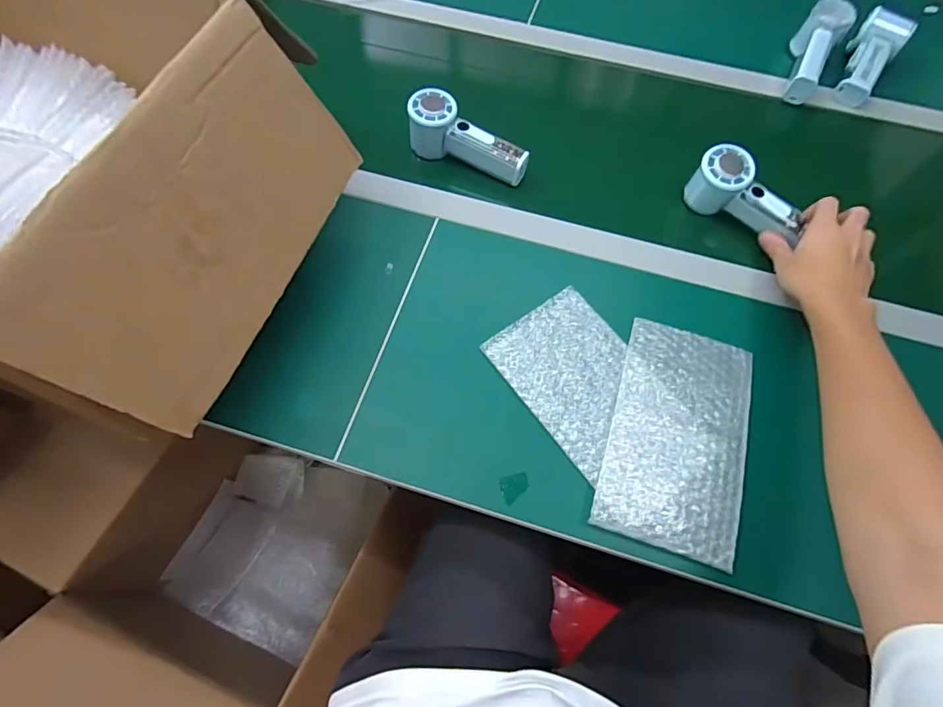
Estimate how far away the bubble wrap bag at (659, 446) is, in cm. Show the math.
Endpoints: (706, 338), (659, 548)
Real span: about 20.3 cm
Span in the image = sqrt((706 - 659)^2 + (548 - 338)^2) = 215 px
Focal length: about 480 px
Distance = focal length * real span / span in the image = 480 * 20.3 / 215 = 45.3 cm
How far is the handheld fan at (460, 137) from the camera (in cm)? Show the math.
Endpoints: (407, 114), (529, 152)
Real span: about 15.5 cm
Span in the image = sqrt((529 - 407)^2 + (152 - 114)^2) = 128 px
Distance = focal length * real span / span in the image = 480 * 15.5 / 128 = 58.1 cm
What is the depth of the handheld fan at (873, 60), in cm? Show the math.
Endpoints: (897, 14), (837, 101)
Real span: about 14.6 cm
Span in the image = sqrt((897 - 837)^2 + (101 - 14)^2) = 106 px
Distance = focal length * real span / span in the image = 480 * 14.6 / 106 = 66.1 cm
